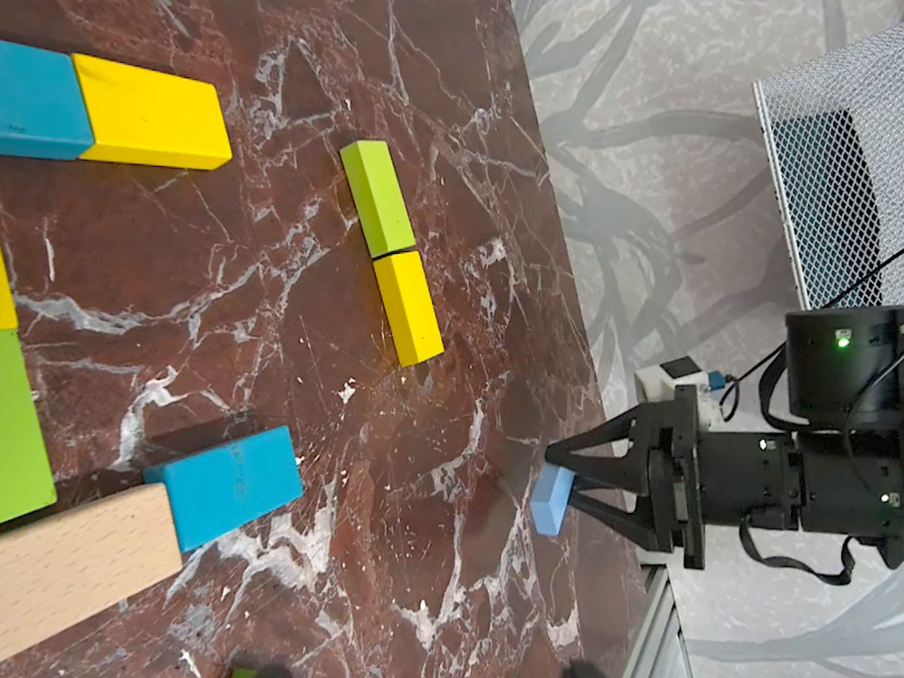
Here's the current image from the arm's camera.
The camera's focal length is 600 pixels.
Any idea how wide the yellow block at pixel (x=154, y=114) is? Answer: Best guess: 35 millimetres.
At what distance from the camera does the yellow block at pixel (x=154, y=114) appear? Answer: 229 millimetres.
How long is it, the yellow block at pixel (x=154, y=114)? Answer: around 55 millimetres
